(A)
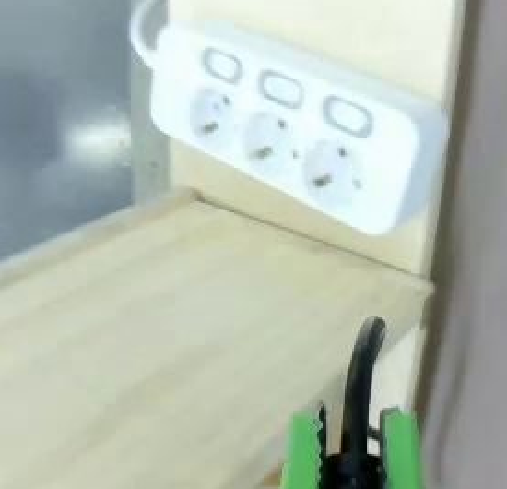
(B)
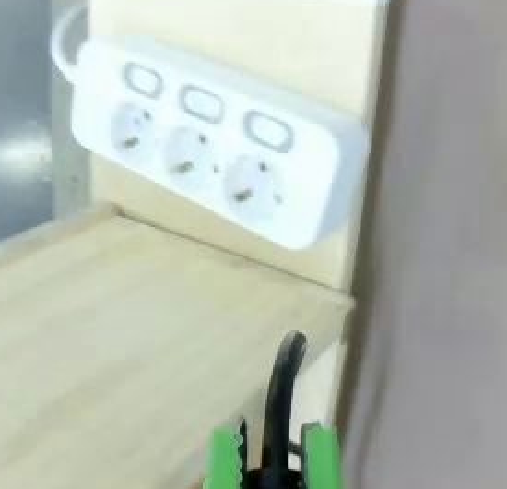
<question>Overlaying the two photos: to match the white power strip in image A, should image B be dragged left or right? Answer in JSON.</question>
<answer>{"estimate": "right"}</answer>
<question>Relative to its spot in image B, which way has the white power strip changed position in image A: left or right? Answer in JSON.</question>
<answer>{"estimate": "right"}</answer>
